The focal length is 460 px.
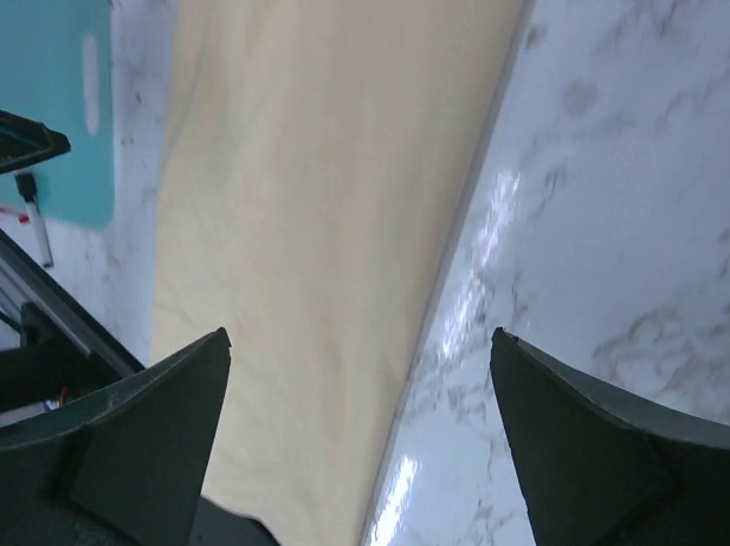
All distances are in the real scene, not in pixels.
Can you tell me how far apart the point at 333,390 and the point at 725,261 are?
0.646 ft

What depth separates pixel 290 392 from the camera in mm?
294

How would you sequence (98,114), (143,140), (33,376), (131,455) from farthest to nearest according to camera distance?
(33,376)
(98,114)
(143,140)
(131,455)

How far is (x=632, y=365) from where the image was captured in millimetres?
177

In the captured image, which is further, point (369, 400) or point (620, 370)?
point (369, 400)

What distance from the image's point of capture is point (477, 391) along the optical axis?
21.7 centimetres

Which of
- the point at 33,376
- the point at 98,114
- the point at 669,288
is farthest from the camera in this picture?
the point at 33,376

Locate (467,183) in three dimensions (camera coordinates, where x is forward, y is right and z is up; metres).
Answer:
(0.208, 0.046, 0.040)

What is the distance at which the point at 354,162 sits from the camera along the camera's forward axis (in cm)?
24.4

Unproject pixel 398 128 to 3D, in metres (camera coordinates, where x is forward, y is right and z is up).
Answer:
(0.226, 0.016, 0.070)

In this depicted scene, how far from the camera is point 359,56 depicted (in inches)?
9.22

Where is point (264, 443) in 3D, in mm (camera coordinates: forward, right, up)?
(316, -69, -118)

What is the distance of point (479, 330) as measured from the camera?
213 mm

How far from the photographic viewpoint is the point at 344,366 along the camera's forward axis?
0.264 m

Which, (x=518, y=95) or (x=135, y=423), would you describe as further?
(x=518, y=95)

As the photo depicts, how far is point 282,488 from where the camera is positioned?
0.308 m

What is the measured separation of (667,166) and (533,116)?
0.175ft

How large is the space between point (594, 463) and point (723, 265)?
0.383 feet

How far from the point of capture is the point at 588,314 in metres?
0.185

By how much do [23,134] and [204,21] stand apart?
13.4 cm

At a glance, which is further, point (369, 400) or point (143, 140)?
point (143, 140)

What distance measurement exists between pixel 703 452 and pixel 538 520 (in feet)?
0.213

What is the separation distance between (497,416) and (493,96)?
143mm
